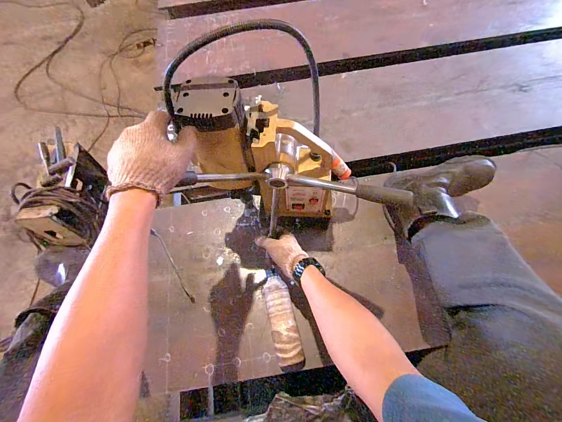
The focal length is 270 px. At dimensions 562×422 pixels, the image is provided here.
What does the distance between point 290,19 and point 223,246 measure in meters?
1.376

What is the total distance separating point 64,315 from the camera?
0.253 meters

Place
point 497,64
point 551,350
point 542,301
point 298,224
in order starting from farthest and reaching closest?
point 497,64 → point 298,224 → point 542,301 → point 551,350

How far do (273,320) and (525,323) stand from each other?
46.6 cm

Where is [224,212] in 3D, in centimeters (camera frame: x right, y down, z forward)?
(-17.5, 0.6, 84.3)

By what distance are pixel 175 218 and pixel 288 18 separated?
131.2 centimetres

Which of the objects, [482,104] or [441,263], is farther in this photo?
[482,104]

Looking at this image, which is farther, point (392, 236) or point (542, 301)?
point (392, 236)

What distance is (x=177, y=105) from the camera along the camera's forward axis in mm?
430

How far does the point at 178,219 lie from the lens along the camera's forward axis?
832 mm

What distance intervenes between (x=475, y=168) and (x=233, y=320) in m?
0.734

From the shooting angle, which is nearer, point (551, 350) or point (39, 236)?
point (551, 350)

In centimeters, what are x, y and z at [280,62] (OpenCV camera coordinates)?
(-0.1, -69.1, 126.4)

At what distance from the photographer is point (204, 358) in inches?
26.10

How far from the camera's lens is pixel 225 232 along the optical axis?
807 mm

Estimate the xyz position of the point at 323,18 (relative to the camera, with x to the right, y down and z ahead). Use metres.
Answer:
(0.229, -1.049, 1.484)

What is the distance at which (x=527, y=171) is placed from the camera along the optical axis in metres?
0.982

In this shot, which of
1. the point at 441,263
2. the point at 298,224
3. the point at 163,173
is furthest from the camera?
the point at 298,224

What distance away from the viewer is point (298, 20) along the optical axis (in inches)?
59.92

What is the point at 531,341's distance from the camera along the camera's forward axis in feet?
1.383

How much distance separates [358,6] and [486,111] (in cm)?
82.4

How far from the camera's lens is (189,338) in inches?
26.84

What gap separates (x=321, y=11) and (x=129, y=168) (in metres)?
1.559
